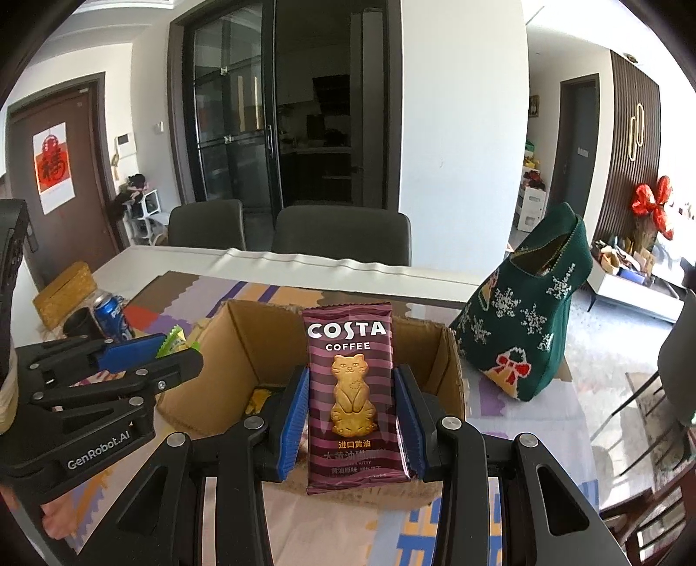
Question: distance camera the maroon Costa Coffee biscuit packet near [350, 383]
[a] 0.158 m
[b] 0.110 m
Answer: [b] 0.110 m

Question: how far is it the point at [296, 409] to the point at [428, 516]
[a] 0.120 m
[b] 0.245 m
[c] 0.059 m
[d] 0.029 m
Answer: [b] 0.245 m

Question: The point at [296, 409] or the open cardboard box near [244, 348]: which one is nearer the camera?
[a] the point at [296, 409]
[b] the open cardboard box near [244, 348]
Answer: [a] the point at [296, 409]

Question: Okay, the point at [449, 180] versus the point at [322, 136]: which one's closer to the camera?
[a] the point at [449, 180]
[b] the point at [322, 136]
Answer: [a] the point at [449, 180]

Question: Is the camera closer to the point at [517, 157] than to the point at [381, 321]?
[a] No
[b] Yes
Answer: [a] No

Question: Which object has the greater depth, the point at [312, 130] or the point at [428, 516]?
[a] the point at [428, 516]
[b] the point at [312, 130]
Answer: [b] the point at [312, 130]

Question: What distance is there between the maroon Costa Coffee biscuit packet near [350, 383] and the open cardboard box near [244, 348]?
[a] 0.342 m
[b] 0.235 m
[c] 0.162 m
[d] 0.112 m
Answer: [b] 0.235 m

Question: How far is the point at [449, 180] located from the point at [312, 130]?
[a] 1.396 m
[b] 3.309 m
[c] 2.150 m
Answer: [c] 2.150 m

